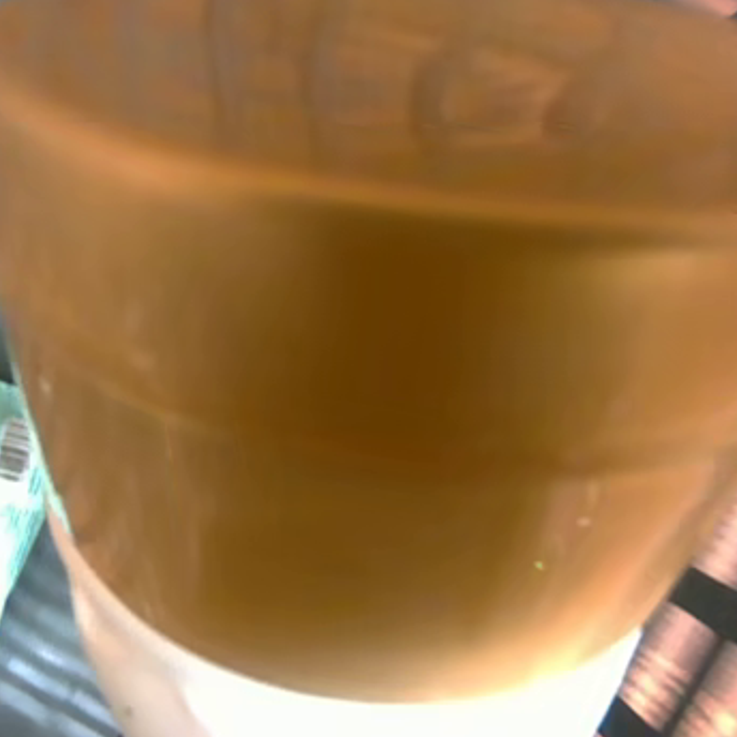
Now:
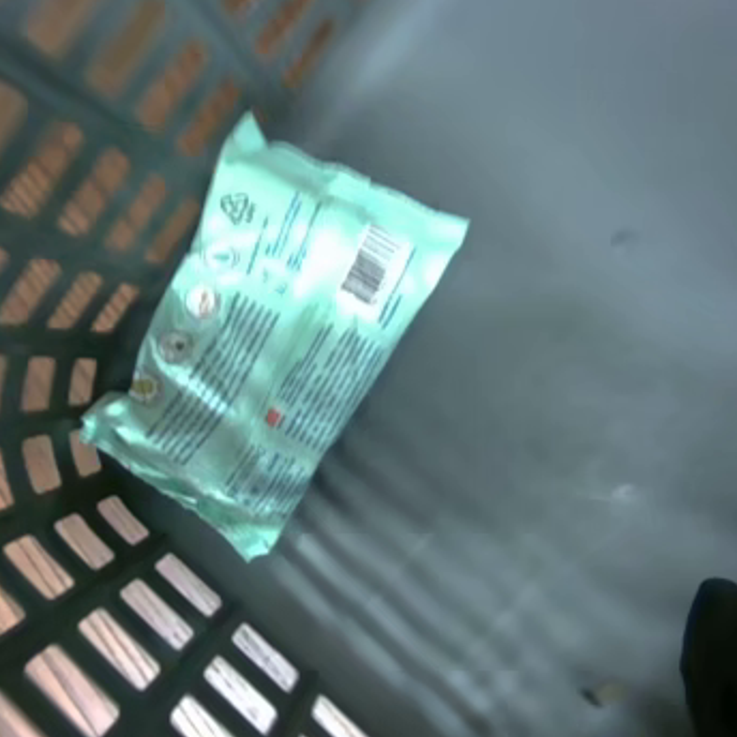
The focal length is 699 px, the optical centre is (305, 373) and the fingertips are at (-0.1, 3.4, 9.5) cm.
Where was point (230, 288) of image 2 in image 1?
out of view
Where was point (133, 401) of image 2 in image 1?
out of view
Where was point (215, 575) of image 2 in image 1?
out of view
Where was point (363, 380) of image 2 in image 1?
[26, 538]
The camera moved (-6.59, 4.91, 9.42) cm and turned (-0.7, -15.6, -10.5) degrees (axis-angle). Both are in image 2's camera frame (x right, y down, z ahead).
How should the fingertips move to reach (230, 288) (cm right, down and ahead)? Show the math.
In image 1: out of view, so can't triangulate
Depth ≈ 23.3 cm
Right of the camera = (x − centre x) × depth ÷ focal length = (230 − 305) × 23.3 ÷ 699 = -2.5 cm
Down from the camera = (y − centre y) × depth ÷ focal length = (288 − 373) × 23.3 ÷ 699 = -2.8 cm
From the fingertips = (right, down, depth) − fingertips = (-2.5, -2.8, 23.3) − (-0.1, 3.4, 9.5) = (-2.4, -6.2, 13.8) cm
Is that point where the fingertips would close? no
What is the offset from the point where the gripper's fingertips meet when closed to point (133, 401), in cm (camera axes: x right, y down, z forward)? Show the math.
In image 1: out of view, so can't triangulate
Depth ≈ 23.6 cm
Right of the camera = (x − centre x) × depth ÷ focal length = (133 − 305) × 23.6 ÷ 699 = -5.8 cm
Down from the camera = (y − centre y) × depth ÷ focal length = (401 − 373) × 23.6 ÷ 699 = 0.9 cm
From the fingertips = (right, down, depth) − fingertips = (-5.8, 0.9, 23.6) − (-0.1, 3.4, 9.5) = (-5.7, -2.5, 14.1) cm
Is that point where the fingertips would close? no
